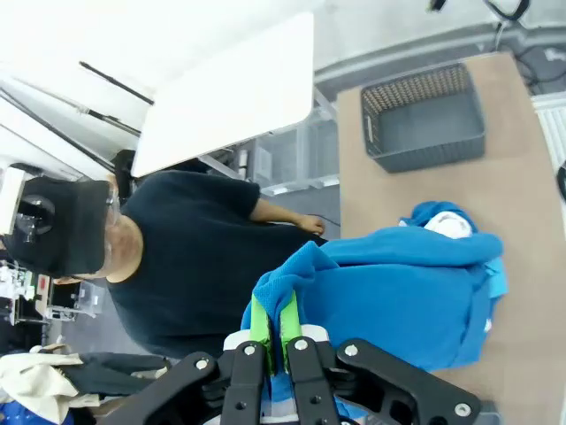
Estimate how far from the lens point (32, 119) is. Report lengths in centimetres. 249.8
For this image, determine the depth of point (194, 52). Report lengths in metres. 2.024
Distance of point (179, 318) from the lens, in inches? 24.6
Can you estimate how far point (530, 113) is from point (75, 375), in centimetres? 259.2
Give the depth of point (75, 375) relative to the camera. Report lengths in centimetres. 157.4
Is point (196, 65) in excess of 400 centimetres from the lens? No
